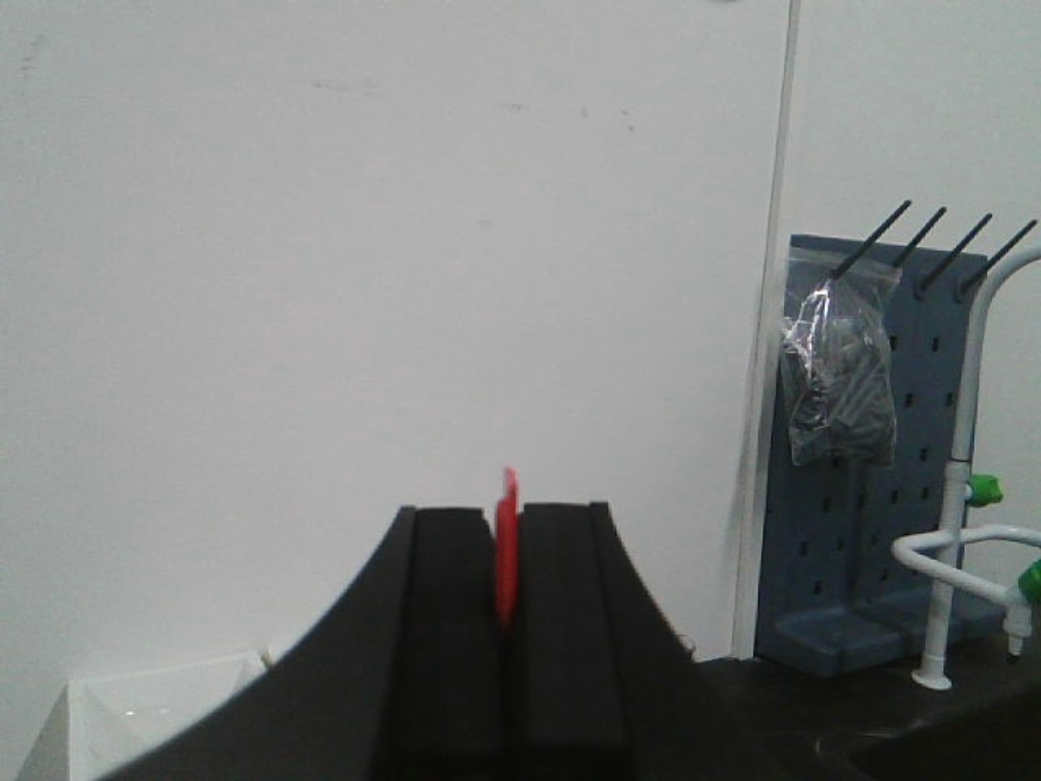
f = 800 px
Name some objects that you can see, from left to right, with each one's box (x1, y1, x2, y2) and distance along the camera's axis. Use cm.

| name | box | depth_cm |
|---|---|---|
| dark blue pegboard rack | [756, 249, 1002, 677] | 114.2 |
| clear plastic bag | [781, 249, 901, 465] | 101.8 |
| green plastic knob | [968, 475, 1004, 508] | 102.6 |
| green plastic knob | [1018, 560, 1041, 605] | 81.2 |

